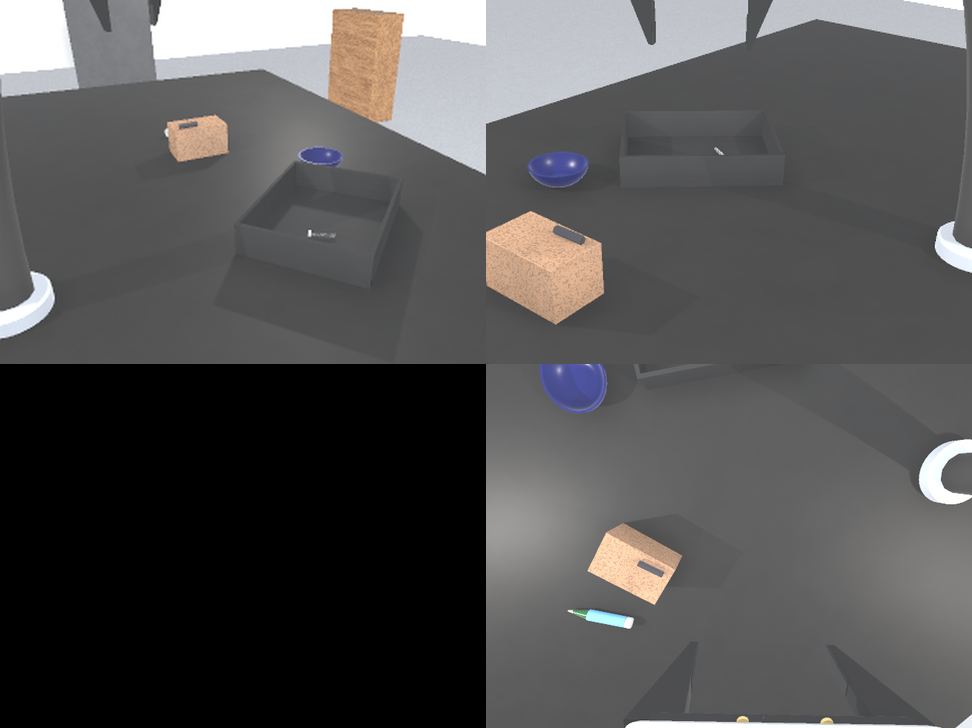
Camera-to-bowl @ (574, 385) range?
Answer:
34.2 centimeters.
Estimate the distance from the camera to the box @ (626, 559).
Answer:
35.3 centimeters.
Does the marker @ (605, 617) lie beyond 100 centimeters of the camera?
Answer:
Nope.
